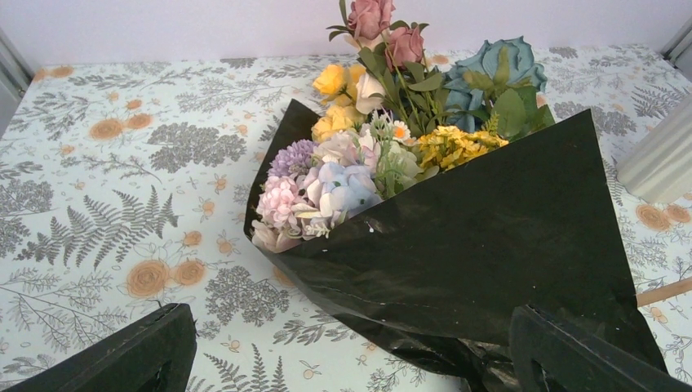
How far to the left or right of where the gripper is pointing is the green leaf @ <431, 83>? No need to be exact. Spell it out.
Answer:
Right by seventy-nine millimetres.
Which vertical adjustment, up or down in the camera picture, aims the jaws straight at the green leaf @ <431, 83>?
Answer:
Up.
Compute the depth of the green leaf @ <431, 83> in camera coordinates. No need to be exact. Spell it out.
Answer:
Three hundred fifty-six millimetres.
